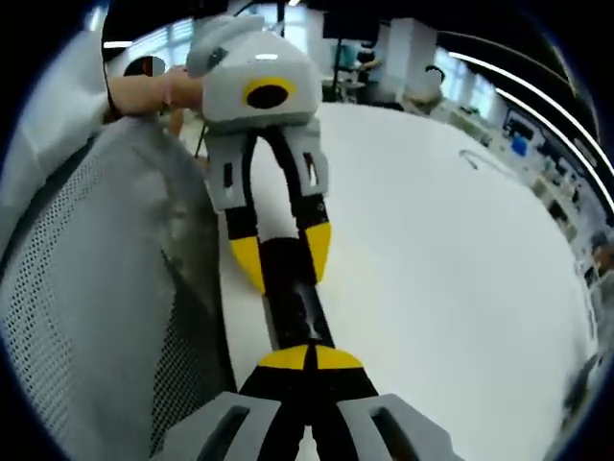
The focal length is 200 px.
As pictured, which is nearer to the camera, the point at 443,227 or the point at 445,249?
the point at 445,249

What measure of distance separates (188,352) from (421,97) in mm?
2340

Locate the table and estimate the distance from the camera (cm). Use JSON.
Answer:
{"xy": [460, 279], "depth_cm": 17.4}

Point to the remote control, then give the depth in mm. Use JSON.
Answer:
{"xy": [295, 305], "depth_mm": 134}

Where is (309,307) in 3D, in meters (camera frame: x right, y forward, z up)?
(0.001, 0.135, -0.042)

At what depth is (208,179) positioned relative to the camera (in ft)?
0.405

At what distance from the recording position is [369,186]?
0.262 m

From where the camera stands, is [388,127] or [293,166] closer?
[293,166]

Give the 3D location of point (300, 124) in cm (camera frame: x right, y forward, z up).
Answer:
(-0.5, 12.9, 8.9)

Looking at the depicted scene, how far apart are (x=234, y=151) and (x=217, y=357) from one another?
160 millimetres

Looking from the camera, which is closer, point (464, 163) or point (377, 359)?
point (377, 359)

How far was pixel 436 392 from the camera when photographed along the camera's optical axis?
4.19 inches

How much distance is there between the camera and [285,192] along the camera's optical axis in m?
0.243

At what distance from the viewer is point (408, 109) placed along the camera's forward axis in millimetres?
1549

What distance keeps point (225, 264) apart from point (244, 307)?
0.046 m

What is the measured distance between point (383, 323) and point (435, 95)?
2.258 m

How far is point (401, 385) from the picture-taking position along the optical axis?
0.375 ft

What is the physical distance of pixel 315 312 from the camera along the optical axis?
0.135 metres

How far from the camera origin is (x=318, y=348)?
10.3cm

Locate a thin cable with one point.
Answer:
(484,158)
